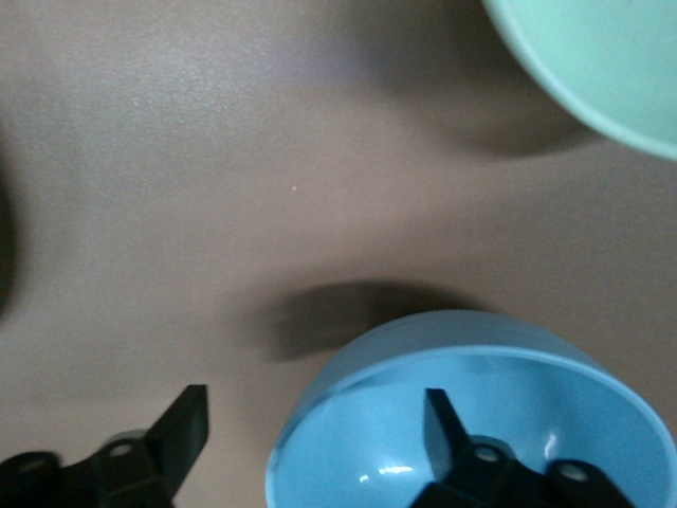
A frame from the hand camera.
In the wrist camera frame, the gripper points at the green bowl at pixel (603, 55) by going up.
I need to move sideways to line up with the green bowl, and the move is 8.0 cm right.
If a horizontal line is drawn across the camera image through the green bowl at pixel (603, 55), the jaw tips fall below it.
